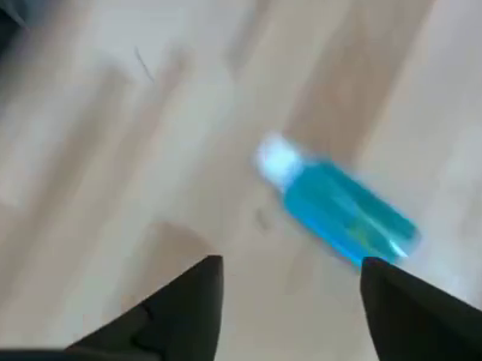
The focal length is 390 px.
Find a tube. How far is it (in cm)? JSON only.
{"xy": [341, 212], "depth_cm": 20.2}
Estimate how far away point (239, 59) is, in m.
0.239
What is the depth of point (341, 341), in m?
0.209
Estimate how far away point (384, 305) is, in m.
0.089
